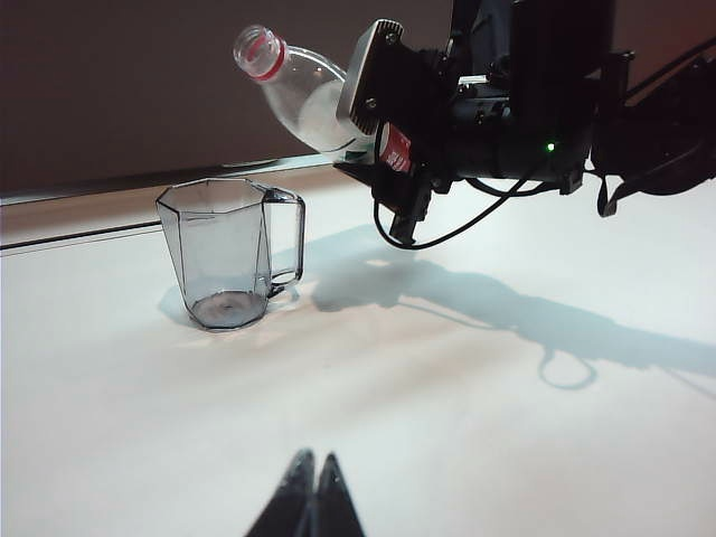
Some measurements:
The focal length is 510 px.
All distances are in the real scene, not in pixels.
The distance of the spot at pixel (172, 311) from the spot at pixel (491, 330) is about 268 mm.
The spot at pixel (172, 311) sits 432 mm from the camera.
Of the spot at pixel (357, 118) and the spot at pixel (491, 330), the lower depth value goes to the spot at pixel (357, 118).
